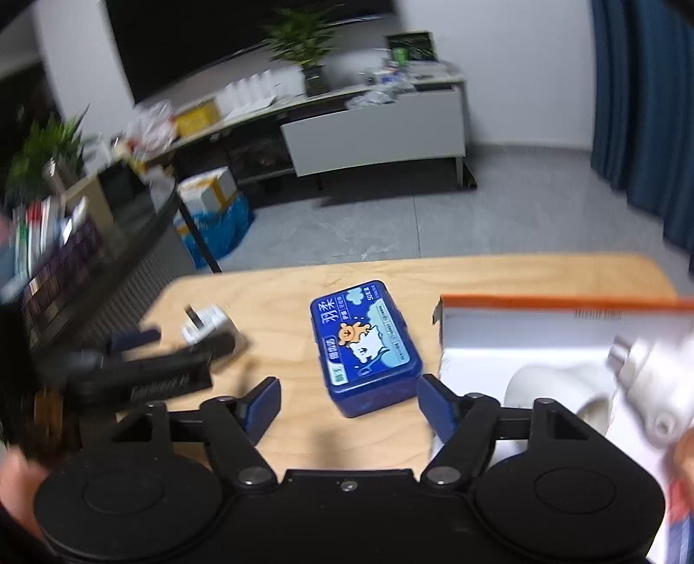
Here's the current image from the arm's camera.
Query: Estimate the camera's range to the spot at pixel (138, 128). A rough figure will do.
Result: 108cm
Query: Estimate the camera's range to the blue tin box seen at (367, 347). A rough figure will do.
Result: 19cm
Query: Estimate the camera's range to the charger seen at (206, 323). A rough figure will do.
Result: 23cm
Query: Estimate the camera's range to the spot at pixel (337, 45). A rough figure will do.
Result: 110cm
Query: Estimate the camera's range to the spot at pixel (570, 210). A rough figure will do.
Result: 97cm
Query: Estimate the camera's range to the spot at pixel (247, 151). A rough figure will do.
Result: 121cm
